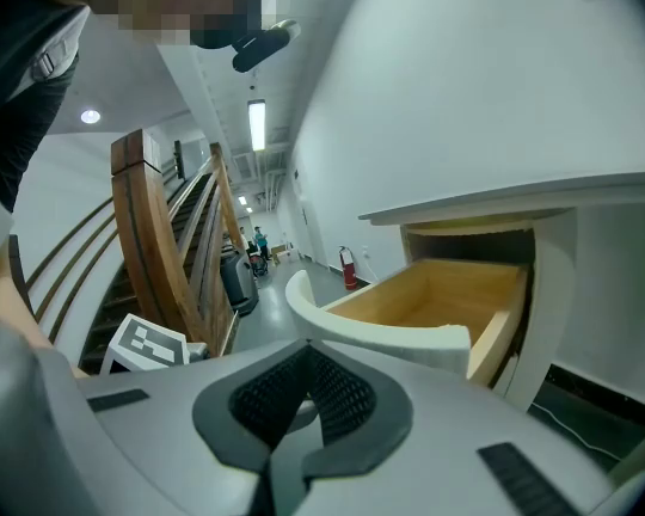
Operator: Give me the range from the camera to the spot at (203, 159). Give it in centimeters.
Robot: I'd estimate 522.0 cm.
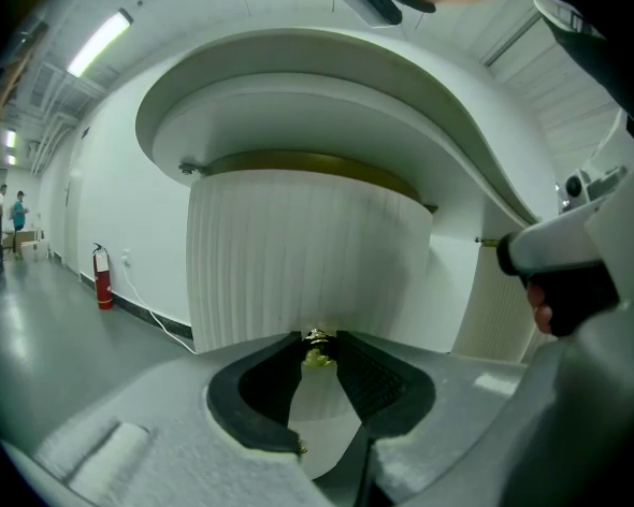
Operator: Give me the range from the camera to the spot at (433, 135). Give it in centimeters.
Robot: I'd estimate 8.2 cm.
